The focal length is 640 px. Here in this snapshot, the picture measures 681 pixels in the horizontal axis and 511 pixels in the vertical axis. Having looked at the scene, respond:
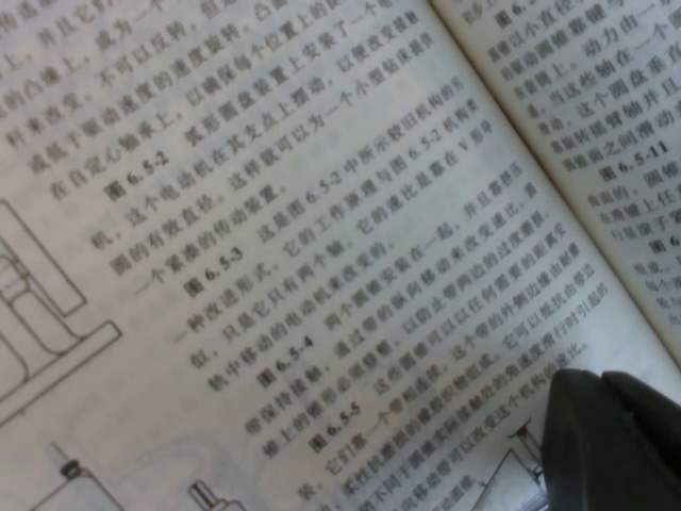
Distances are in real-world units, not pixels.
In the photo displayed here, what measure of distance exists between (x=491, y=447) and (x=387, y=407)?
0.019 meters

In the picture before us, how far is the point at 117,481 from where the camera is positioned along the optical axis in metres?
0.095

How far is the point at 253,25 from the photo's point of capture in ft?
0.331

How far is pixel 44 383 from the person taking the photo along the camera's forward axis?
0.303 ft

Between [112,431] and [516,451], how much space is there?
0.210 feet

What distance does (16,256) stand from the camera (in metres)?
0.091

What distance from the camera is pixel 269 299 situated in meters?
0.095

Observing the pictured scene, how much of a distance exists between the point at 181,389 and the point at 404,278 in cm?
3.8

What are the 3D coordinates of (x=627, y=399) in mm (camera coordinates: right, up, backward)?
(45, -21, -100)

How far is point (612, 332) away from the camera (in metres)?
0.113

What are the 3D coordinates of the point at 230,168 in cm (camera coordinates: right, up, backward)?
(-1.6, 1.4, -9.4)

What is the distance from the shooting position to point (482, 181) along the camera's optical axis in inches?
4.07

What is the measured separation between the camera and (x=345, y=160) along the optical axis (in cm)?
9.6

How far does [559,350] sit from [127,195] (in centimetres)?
7.4

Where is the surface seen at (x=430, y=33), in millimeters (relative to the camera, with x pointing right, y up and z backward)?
(16, 40, -111)

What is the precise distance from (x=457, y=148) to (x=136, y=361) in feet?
0.194

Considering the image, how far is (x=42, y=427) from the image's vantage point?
9.2 cm
